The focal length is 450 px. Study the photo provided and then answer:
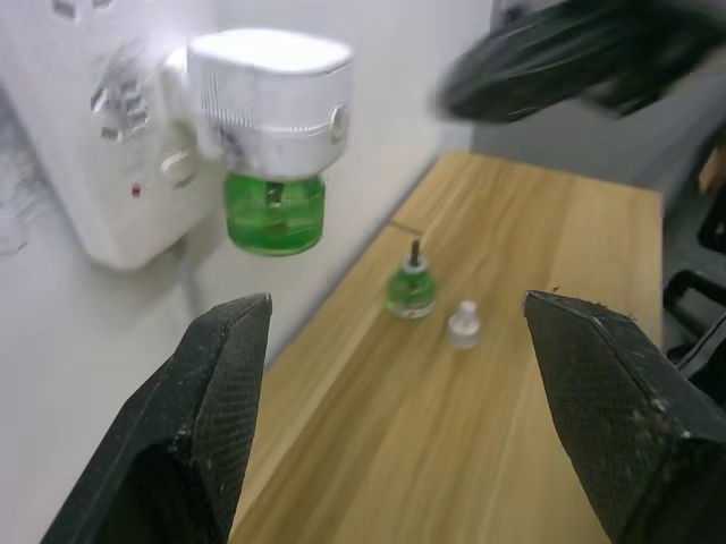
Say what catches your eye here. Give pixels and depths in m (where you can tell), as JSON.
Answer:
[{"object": "tiny clear cap", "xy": [462, 324]}, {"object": "small spare green bottle", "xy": [408, 289], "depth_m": 0.403}]

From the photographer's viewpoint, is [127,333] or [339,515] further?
[339,515]

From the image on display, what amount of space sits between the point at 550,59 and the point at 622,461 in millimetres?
120

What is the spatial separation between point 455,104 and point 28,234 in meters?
0.160

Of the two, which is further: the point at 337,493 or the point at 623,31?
the point at 337,493

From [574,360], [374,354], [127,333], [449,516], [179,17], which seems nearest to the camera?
[574,360]

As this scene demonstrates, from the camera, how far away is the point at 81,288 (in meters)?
0.189

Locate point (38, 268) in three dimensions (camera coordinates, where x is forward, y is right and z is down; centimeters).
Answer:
(17.2, -12.4, 0.0)

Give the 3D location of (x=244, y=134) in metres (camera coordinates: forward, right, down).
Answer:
(0.158, -0.041, -0.047)

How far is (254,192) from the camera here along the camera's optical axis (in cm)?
17.6

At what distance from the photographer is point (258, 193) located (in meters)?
0.176

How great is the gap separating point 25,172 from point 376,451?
261mm

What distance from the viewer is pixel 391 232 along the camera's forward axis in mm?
519

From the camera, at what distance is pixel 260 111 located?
15.3 centimetres

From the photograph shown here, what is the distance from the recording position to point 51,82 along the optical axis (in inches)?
5.40

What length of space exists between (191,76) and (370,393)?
26.7 cm

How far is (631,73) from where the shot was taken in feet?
0.500

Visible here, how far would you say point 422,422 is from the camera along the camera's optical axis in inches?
13.14
